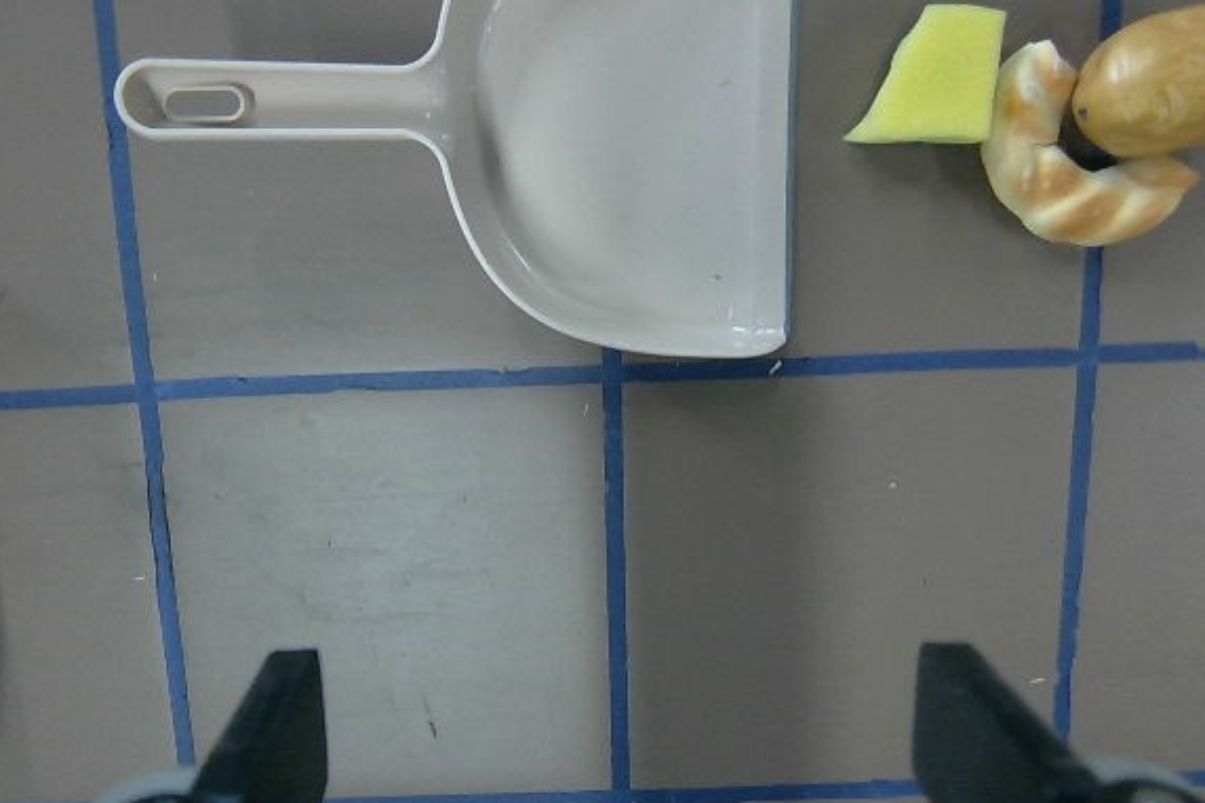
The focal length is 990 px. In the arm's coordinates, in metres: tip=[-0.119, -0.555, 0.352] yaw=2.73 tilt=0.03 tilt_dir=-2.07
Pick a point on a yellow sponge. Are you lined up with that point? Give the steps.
Yellow sponge: at (936, 95)
Going straight down, the gripper lands at: (584, 379)
Error right in the picture ≈ 0.159 m
Error up in the picture ≈ 0.129 m
Picture right, in the arm's axes = (cos(yaw), sin(yaw)) = (cos(2.73), sin(2.73)) = (-0.916, 0.400)
Picture up, in the arm's axes = (-sin(yaw), cos(yaw)) = (-0.400, -0.916)
Move = error right × picture right + error up × picture up = 0.159 × (-0.916, 0.400) + 0.129 × (-0.400, -0.916) = (-0.197, -0.055) m
Goal = tip + move = (-0.119, -0.555) + (-0.197, -0.055) = (-0.316, -0.610) m
Length of the move = √((-0.197)² + (-0.055)²) = 0.205 m
Lined up (within 0.02 m)? 0.205 ≥ 0.02, so no
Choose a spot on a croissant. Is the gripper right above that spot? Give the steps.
Croissant: at (1067, 201)
Going straight down, the gripper lands at: (584, 379)
Error right in the picture ≈ 0.223 m
Error up in the picture ≈ 0.082 m
Picture right, in the arm's axes = (cos(yaw), sin(yaw)) = (cos(2.73), sin(2.73)) = (-0.916, 0.400)
Picture up, in the arm's axes = (-sin(yaw), cos(yaw)) = (-0.400, -0.916)
Move = error right × picture right + error up × picture up = 0.223 × (-0.916, 0.400) + 0.082 × (-0.400, -0.916) = (-0.237, 0.014) m
Goal = tip + move = (-0.119, -0.555) + (-0.237, 0.014) = (-0.356, -0.541) m
Length of the move = √((-0.237)² + 0.014²) = 0.237 m
Lined up (within 0.02 m)? 0.237 ≥ 0.02, so no
